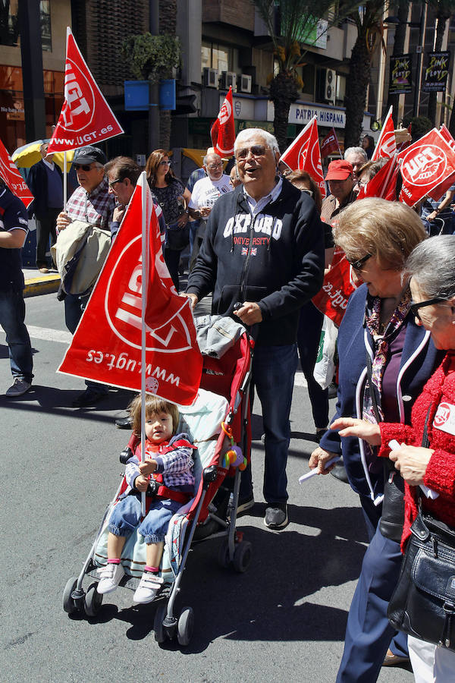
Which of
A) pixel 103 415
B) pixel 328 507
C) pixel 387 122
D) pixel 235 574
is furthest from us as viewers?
pixel 387 122

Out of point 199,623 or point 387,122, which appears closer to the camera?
point 199,623

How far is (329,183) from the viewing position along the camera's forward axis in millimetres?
5855

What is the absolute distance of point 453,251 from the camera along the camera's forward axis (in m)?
1.83

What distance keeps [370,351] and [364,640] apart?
40.7 inches

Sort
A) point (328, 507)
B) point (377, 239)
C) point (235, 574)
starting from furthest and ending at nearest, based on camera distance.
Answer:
point (328, 507), point (235, 574), point (377, 239)

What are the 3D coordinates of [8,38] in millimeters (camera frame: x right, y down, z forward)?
(-5736, -7943, 16891)

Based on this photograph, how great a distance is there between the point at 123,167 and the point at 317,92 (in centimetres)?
2849

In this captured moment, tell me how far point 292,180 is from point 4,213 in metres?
2.49

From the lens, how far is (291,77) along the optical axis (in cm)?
1953

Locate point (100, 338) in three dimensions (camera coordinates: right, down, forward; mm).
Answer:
(-570, -12, 2889)

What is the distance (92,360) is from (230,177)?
6.60 m

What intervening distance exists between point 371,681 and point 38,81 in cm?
1322

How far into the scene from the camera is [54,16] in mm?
17609

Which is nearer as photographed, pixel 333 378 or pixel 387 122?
pixel 333 378

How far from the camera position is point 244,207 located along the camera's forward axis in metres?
3.62

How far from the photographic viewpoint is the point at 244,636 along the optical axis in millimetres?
2961

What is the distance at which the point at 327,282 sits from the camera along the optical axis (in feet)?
17.0

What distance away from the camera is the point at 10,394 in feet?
19.5

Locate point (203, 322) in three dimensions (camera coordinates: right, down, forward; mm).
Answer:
(-129, -100, 3484)

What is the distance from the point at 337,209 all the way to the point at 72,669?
4349mm

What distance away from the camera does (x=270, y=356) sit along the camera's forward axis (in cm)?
369

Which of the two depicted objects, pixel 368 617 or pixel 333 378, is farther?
pixel 333 378
